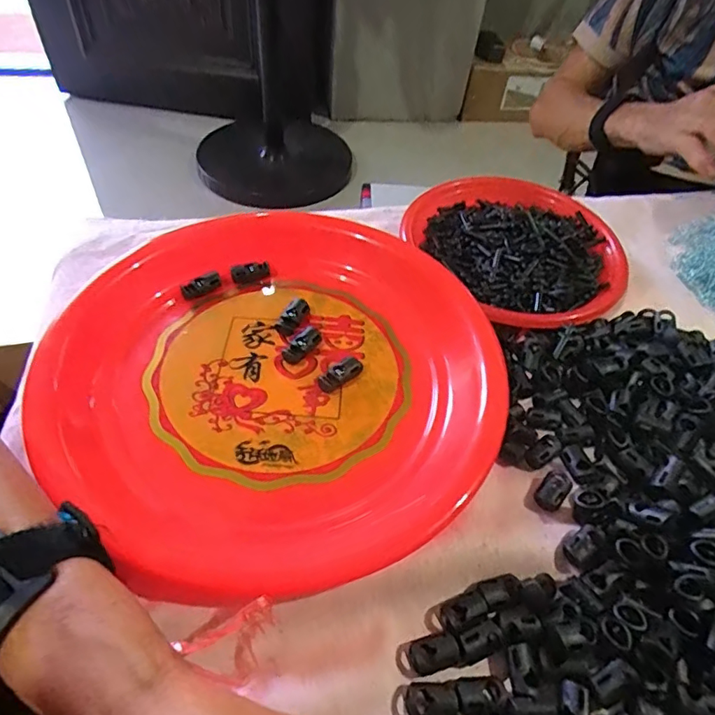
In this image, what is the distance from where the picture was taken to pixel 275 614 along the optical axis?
23.2cm

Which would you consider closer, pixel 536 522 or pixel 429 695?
pixel 429 695

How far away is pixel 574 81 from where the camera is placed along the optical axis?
0.697 metres

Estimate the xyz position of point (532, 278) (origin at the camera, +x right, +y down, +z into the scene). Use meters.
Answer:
(0.124, -0.056, 0.364)

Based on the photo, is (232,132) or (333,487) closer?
(333,487)

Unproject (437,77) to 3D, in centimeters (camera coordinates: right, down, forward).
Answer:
(22.7, -79.5, 146.7)

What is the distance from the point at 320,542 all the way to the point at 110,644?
103mm

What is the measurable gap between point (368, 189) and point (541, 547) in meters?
0.582

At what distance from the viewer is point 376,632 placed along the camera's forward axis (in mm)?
232

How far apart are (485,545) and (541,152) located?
1.450m

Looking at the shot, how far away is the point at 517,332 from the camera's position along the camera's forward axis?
345 millimetres

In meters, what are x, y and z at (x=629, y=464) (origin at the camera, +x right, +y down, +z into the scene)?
(0.147, 0.057, 0.278)

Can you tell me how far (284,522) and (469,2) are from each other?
148.6cm

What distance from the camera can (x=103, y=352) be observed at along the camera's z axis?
318 millimetres

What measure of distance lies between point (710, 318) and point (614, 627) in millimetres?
253

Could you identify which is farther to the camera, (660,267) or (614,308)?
(660,267)

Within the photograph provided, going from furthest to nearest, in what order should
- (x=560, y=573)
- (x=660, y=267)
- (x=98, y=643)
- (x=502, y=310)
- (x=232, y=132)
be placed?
(x=232, y=132) > (x=660, y=267) > (x=502, y=310) > (x=560, y=573) > (x=98, y=643)

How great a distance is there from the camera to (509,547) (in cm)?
25.5

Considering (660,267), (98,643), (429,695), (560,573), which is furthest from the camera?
(660,267)

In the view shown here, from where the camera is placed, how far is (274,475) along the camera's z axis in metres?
0.277

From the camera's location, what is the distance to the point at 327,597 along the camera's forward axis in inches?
9.30

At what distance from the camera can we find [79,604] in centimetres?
17.6

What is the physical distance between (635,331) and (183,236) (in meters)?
0.311
